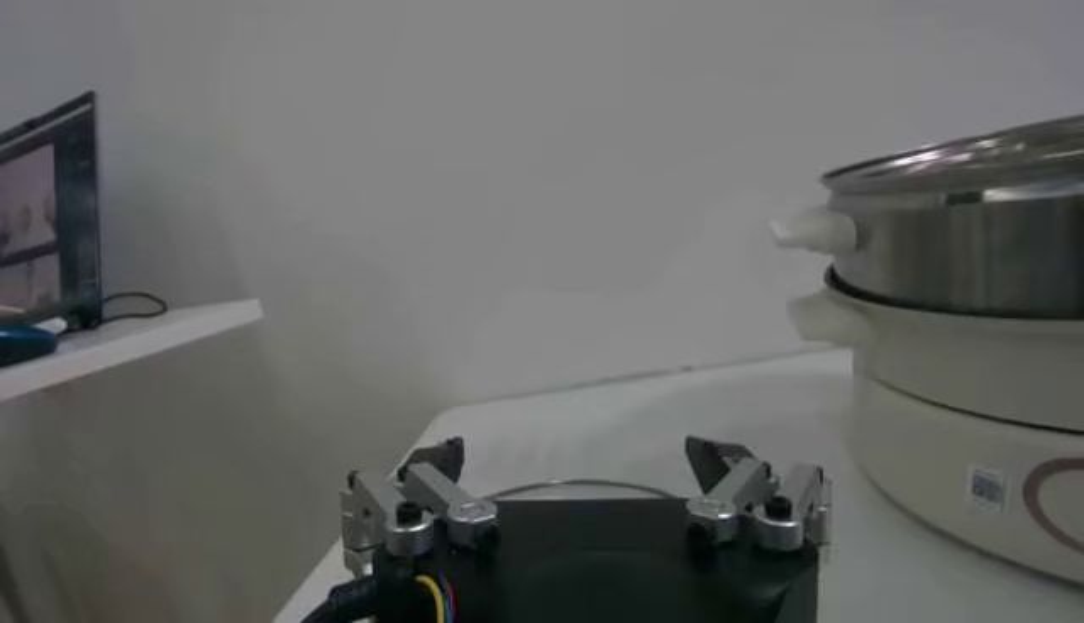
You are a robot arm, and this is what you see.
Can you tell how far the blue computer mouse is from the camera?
14.8 inches
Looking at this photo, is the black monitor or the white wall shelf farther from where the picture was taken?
the black monitor
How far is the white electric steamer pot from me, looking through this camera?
10.6 inches
